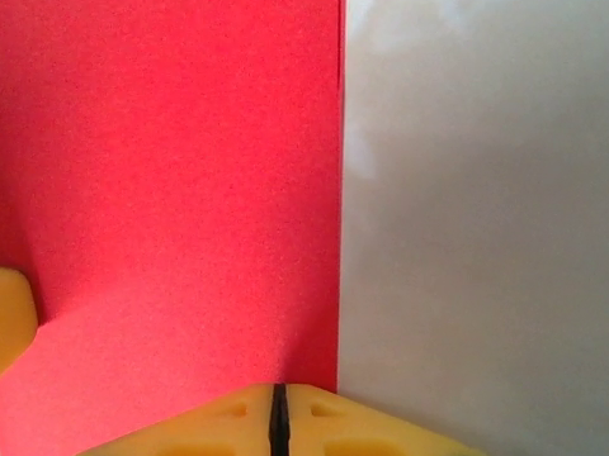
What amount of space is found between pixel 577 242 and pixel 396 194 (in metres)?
0.024

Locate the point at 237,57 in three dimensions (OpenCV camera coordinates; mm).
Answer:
(-10, -27, 77)

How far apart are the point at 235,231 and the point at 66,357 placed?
0.056 meters

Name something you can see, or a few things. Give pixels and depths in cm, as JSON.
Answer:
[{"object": "paper", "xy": [141, 126], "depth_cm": 8.8}]

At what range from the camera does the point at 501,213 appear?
6.5 cm

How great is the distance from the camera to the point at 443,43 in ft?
0.212

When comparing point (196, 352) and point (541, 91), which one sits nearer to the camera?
point (541, 91)

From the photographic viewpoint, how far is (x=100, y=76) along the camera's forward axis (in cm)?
8.9

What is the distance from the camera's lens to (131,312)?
0.099 m

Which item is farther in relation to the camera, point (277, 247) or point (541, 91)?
point (277, 247)

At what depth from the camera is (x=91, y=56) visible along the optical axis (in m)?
0.088

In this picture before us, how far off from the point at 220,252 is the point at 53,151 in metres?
0.042

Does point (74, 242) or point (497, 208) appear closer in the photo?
point (497, 208)

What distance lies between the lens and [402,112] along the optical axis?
0.070 metres

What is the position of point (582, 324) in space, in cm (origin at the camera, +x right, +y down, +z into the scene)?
(3.4, 1.2, 6.3)

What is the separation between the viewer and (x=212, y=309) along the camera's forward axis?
0.300 ft

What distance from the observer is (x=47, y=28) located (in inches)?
3.59

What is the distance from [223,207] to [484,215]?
42 millimetres
